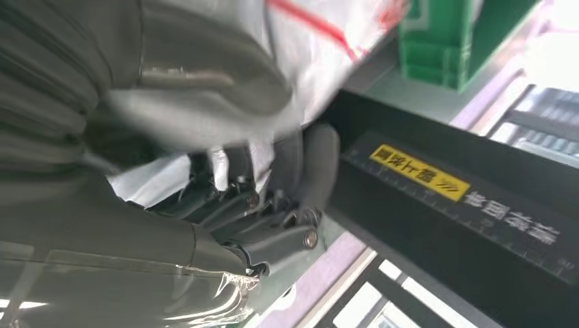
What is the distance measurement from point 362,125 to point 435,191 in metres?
0.11

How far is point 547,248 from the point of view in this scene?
203 millimetres

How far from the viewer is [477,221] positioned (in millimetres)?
230

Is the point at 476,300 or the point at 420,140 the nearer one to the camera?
the point at 476,300

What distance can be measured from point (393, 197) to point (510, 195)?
3.50 inches

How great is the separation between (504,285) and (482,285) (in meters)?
0.01

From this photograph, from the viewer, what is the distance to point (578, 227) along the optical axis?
20.4cm

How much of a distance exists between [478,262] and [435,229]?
3.7 centimetres

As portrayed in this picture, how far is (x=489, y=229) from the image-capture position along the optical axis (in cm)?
22.3

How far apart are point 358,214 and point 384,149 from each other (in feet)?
0.26

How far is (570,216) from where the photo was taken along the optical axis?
20.9 cm

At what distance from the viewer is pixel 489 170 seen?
0.25 meters

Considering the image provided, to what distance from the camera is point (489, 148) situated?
0.26m

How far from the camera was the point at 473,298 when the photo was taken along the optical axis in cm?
20.1

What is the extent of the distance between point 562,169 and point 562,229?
2.15 inches

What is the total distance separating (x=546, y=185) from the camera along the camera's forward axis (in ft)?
0.75

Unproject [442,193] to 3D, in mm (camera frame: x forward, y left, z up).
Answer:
(254, -133, -22)

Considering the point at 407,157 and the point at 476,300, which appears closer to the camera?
the point at 476,300

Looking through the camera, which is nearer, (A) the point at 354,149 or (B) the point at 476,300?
(B) the point at 476,300

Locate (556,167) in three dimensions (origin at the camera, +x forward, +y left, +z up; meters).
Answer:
(0.234, -0.215, 0.000)

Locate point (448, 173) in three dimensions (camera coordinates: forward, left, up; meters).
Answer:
(0.263, -0.144, -0.005)
